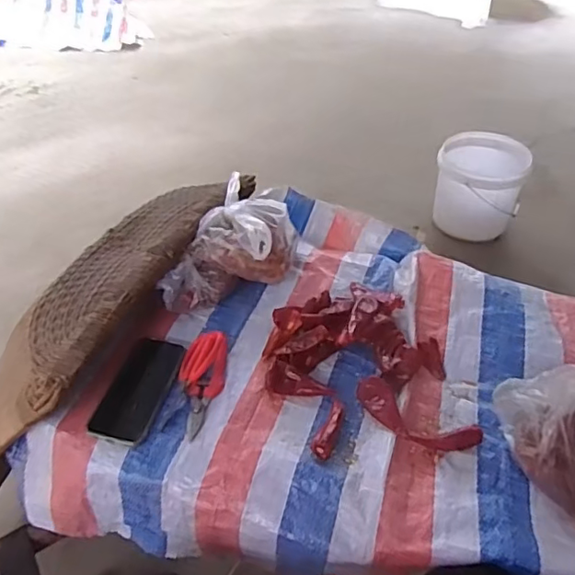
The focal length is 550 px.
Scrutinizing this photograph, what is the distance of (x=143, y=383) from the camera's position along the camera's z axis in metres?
0.803

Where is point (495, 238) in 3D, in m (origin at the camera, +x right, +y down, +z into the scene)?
(0.643, -0.163, 1.772)

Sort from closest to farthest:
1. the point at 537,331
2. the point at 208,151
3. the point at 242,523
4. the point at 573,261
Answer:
1. the point at 242,523
2. the point at 537,331
3. the point at 573,261
4. the point at 208,151

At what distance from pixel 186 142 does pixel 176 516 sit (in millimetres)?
1849

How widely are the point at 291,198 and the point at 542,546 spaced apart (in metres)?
0.655

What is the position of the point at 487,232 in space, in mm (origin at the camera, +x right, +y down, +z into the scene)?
(598, -177, 1716)

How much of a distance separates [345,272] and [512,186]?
3.233ft

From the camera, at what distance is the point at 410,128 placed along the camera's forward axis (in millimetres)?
2440

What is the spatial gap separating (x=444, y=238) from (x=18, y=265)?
129.6 centimetres

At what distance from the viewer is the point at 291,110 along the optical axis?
8.201ft

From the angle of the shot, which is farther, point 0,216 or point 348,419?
point 0,216

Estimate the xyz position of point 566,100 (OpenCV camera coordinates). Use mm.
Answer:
(1183, -813, 2405)

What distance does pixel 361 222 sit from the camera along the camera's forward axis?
3.249 feet

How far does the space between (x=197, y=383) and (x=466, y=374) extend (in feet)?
1.182

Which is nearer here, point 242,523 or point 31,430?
point 242,523

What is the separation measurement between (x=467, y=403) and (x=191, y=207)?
20.15 inches

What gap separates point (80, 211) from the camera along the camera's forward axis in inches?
72.19

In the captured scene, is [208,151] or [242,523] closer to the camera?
[242,523]

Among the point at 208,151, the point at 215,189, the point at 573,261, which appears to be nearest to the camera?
the point at 215,189

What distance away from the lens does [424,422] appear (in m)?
0.715

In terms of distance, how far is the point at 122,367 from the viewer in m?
0.759

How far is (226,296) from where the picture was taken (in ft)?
2.837

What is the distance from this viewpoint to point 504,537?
1.983ft
